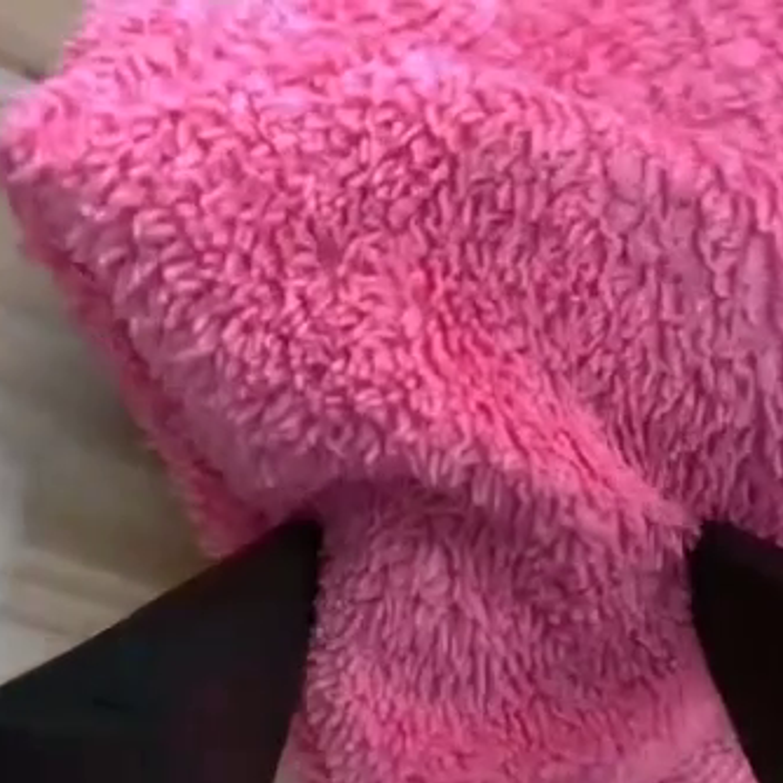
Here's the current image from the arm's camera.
The estimated depth of the towel located at (x=491, y=634) from the camera is 4 inches.
